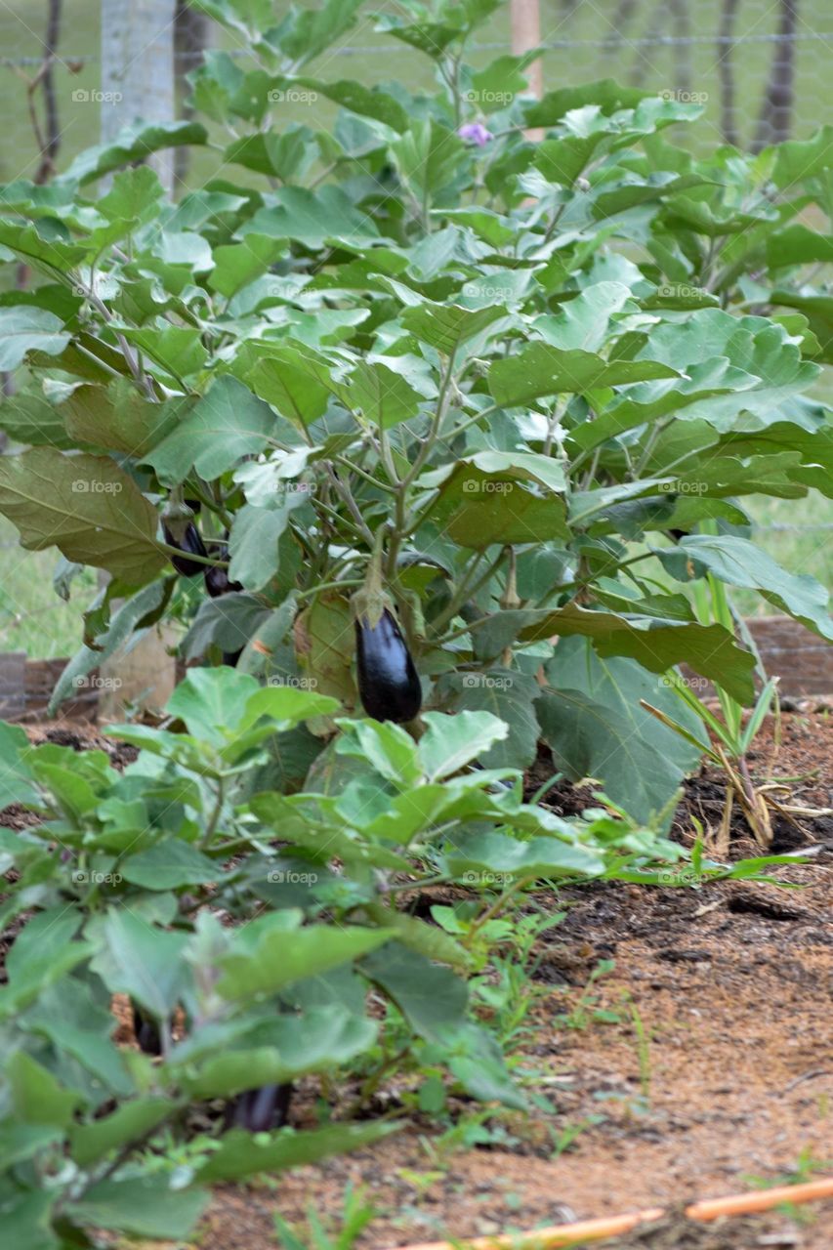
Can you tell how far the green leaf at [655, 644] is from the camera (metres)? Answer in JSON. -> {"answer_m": 2.259}
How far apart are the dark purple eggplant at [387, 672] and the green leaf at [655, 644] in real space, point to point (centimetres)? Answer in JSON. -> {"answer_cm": 33.0}
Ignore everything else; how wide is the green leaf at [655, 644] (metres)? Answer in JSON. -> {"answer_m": 0.131}
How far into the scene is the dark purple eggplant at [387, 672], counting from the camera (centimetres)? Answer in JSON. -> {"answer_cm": 209.5}
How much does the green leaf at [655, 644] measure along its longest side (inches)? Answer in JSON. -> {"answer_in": 9.8}
